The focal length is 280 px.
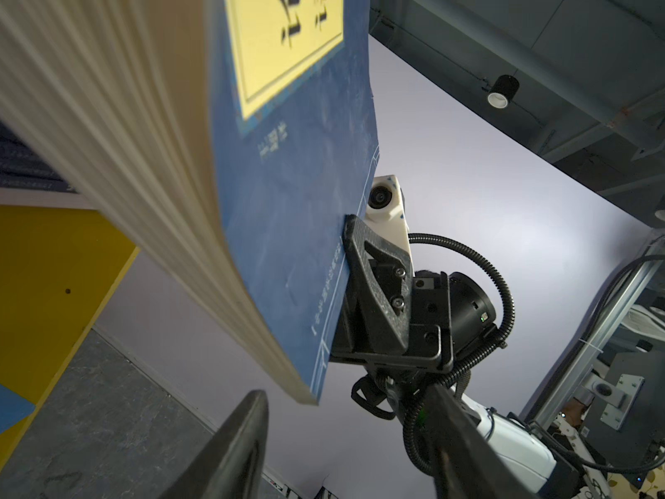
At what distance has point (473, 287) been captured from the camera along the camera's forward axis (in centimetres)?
25.1

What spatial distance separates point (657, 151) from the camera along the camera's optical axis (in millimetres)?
1577

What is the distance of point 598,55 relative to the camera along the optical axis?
1.889 metres

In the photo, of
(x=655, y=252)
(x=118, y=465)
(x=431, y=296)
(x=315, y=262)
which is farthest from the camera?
(x=655, y=252)

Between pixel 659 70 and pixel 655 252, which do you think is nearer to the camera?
pixel 655 252

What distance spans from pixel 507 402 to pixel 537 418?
0.058 meters

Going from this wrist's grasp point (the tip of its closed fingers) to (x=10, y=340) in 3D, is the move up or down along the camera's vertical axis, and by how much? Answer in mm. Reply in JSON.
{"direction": "down", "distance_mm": 46}

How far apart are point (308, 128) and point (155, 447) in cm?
66.4

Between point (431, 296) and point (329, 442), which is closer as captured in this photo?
point (431, 296)

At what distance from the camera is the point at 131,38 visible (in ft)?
0.127

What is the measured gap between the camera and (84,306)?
1.079 ft

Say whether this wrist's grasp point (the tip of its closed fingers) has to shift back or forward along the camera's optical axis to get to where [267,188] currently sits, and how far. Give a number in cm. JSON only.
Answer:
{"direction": "back", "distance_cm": 2.7}

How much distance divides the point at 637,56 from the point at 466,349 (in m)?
2.719

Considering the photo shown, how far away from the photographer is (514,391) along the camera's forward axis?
0.630 m

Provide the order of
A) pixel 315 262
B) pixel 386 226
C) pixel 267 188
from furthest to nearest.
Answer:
pixel 386 226 → pixel 315 262 → pixel 267 188

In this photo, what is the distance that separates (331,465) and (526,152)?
0.816 meters

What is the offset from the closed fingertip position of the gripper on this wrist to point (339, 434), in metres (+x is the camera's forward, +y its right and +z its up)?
(0.561, 0.016, -0.352)

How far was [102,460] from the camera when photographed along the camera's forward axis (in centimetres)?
46.8

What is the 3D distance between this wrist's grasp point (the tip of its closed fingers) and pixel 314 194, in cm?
6.8

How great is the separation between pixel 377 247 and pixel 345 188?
4.3 centimetres

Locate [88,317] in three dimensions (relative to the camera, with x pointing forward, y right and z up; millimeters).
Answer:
(330, -278, -72)

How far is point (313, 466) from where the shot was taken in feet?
2.145

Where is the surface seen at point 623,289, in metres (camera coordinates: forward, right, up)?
(0.576, 0.620, -0.080)

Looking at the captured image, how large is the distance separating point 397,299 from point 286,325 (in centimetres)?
10.7

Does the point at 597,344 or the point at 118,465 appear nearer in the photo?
the point at 118,465

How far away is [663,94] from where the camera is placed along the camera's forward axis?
1.482 m

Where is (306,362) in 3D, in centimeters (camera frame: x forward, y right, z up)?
(8.8, -0.8, -3.3)
